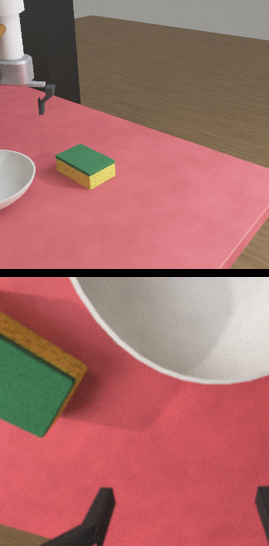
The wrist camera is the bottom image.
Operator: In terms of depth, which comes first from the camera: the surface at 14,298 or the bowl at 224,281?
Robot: Should be the bowl at 224,281.
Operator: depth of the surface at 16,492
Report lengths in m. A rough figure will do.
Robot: The camera is 0.29 metres from the surface at 16,492.
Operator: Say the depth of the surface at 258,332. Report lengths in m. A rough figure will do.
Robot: The camera is 0.15 metres from the surface at 258,332.
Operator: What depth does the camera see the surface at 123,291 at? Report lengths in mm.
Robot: Estimated at 153 millimetres.
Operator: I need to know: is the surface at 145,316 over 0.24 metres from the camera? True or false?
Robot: False
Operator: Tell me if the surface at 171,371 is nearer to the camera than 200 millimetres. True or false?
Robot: True
